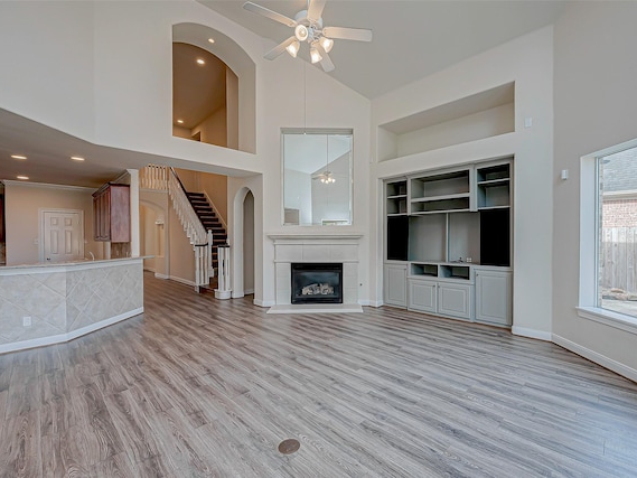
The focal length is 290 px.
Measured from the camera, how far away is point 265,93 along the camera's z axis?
596 cm

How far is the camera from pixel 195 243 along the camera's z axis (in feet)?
25.7

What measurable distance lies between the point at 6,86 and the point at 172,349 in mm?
3174

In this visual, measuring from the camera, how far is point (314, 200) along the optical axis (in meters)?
6.08

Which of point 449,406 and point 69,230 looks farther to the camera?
point 69,230

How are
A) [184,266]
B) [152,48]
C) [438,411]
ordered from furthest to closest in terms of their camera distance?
[184,266] → [152,48] → [438,411]

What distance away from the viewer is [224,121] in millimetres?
9425

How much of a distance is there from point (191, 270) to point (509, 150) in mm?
8414

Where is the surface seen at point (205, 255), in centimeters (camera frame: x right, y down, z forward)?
(-287, 43, 754)

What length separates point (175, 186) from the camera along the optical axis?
9.00 metres

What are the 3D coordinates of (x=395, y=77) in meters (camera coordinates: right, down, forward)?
(1.47, -3.03, 5.32)

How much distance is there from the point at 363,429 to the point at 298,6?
18.6ft

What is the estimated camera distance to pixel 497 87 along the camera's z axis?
430 cm

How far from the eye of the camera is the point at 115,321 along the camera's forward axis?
198 inches

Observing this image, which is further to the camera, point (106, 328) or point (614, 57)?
point (106, 328)

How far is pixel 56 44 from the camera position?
3380 millimetres

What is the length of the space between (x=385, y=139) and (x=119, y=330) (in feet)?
19.4

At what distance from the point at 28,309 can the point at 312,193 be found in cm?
466

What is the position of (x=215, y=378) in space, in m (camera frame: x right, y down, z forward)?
(-1.04, 1.43, 3.00)

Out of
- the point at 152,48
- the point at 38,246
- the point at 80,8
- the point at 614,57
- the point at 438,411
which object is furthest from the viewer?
the point at 38,246

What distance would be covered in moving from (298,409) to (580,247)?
3808mm

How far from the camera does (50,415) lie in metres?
2.46

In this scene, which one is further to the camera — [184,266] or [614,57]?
[184,266]
